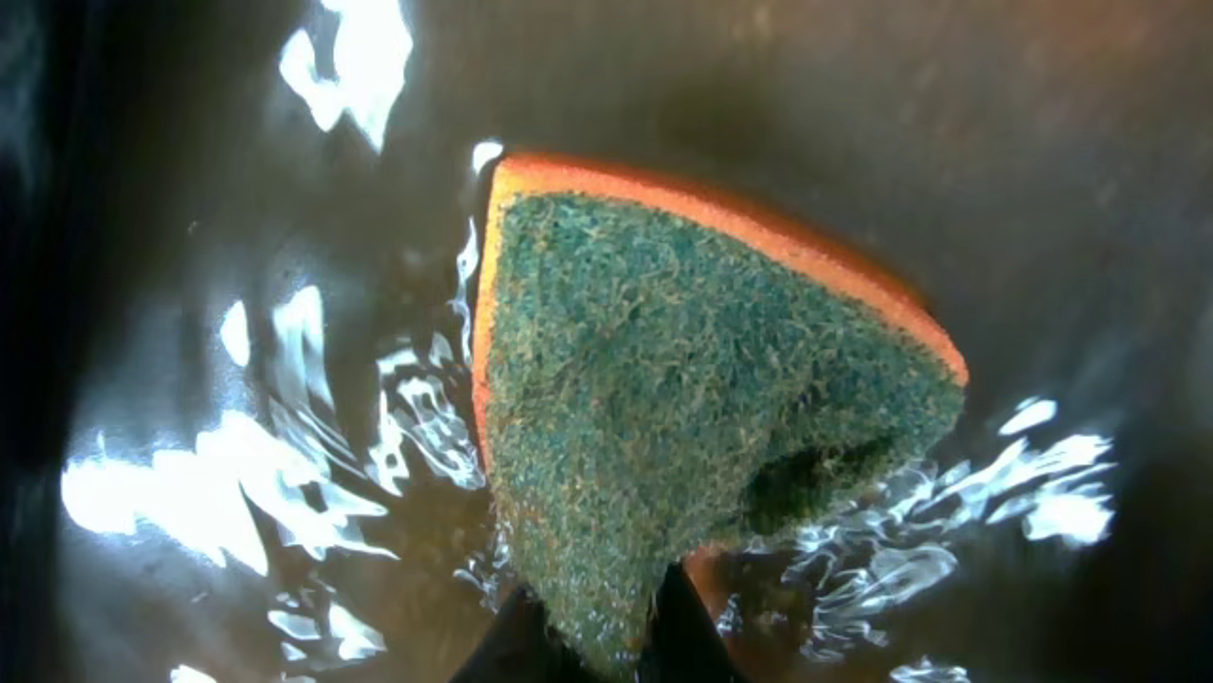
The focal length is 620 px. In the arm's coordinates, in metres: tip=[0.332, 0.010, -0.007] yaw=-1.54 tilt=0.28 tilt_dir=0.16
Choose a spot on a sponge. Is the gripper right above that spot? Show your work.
Sponge: at (717, 372)
Spot straight below the gripper: (602, 561)
Error right in the image ≈ 0.013 m
Error up in the image ≈ 0.035 m
Image right, in the arm's axes = (cos(yaw), sin(yaw)) = (cos(-1.54), sin(-1.54)) = (0.031, -1.000)
Image up, in the arm's axes = (-sin(yaw), cos(yaw)) = (1.000, 0.031)
Move = error right * image right + error up * image up = 0.013 * (0.031, -1.000) + 0.035 * (1.000, 0.031) = (0.035, -0.012) m
New position = tip + move = (0.332, 0.010) + (0.035, -0.012) = (0.367, -0.002) m
Length of the move = sqrt(0.035^2 + (-0.012)^2) = 0.037 m
Lined up (within 0.02 m)? 0.037 >= 0.02, so no
